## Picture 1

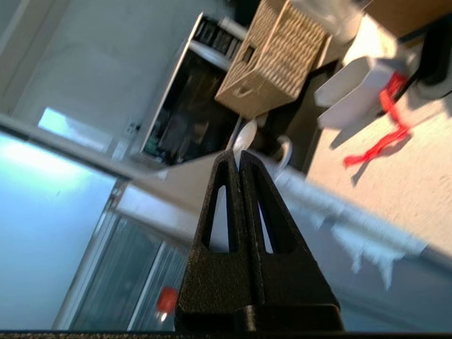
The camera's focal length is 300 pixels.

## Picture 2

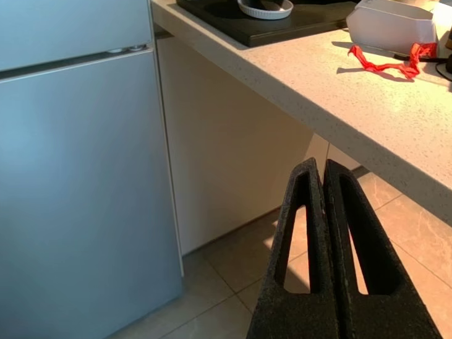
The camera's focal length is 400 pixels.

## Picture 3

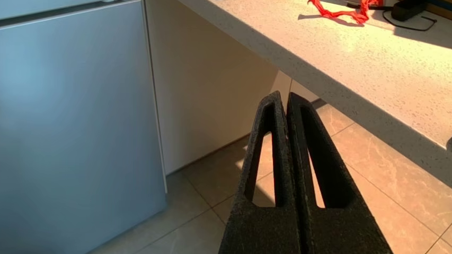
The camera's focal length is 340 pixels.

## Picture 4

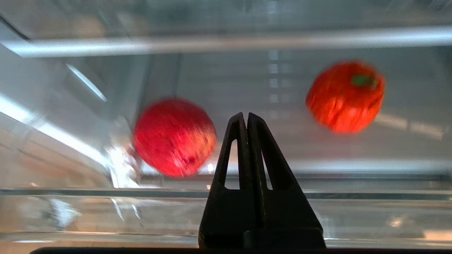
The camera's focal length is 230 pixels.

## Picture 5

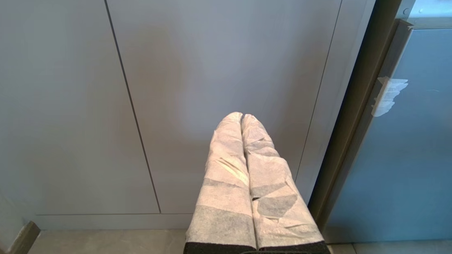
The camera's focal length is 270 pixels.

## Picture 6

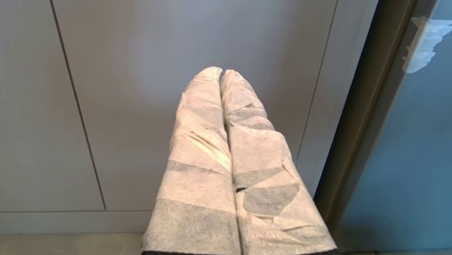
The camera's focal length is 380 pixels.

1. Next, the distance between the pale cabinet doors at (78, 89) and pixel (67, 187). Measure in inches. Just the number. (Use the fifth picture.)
14.9
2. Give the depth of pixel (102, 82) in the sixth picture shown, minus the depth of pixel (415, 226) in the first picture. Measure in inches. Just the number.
9.7
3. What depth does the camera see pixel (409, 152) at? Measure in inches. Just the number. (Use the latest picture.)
29.1
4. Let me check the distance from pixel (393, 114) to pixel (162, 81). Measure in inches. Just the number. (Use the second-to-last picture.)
20.2
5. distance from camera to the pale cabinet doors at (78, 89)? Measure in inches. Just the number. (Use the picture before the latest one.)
23.6
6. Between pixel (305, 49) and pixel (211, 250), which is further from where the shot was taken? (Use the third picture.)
pixel (211, 250)
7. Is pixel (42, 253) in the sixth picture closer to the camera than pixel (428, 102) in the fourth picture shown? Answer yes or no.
no
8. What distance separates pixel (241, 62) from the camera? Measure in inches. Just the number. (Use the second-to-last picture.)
23.1
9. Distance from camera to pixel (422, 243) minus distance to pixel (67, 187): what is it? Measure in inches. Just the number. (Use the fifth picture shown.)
5.4
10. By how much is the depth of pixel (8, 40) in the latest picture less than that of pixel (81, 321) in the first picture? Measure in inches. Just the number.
5.7
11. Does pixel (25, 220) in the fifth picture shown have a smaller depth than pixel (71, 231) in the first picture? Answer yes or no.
no
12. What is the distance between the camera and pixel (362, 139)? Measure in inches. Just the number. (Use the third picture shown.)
59.4
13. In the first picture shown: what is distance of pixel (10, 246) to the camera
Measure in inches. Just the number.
23.6
